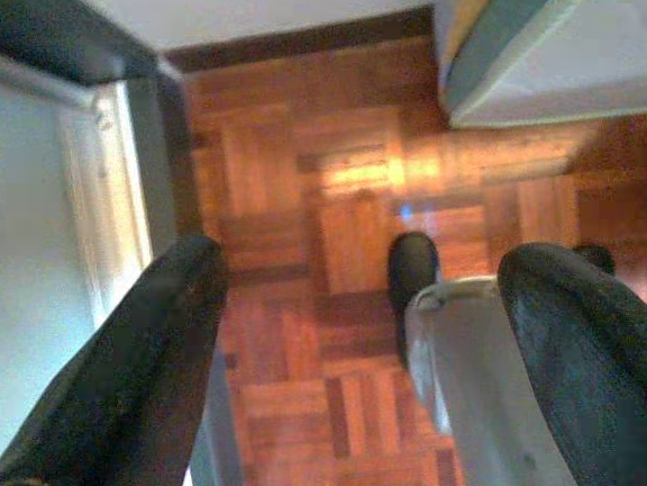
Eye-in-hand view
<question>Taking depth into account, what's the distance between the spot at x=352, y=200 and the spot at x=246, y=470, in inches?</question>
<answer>Roughly 17.2in.</answer>
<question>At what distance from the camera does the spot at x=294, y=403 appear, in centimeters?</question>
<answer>Roughly 66.5cm.</answer>
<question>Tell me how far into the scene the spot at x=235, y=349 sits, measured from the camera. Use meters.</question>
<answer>Roughly 0.662m.</answer>
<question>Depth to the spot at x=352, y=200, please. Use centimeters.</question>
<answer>Roughly 62.6cm.</answer>
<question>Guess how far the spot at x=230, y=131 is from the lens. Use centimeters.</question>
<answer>Roughly 63.0cm.</answer>
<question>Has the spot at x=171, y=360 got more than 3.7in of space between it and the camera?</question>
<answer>No.</answer>
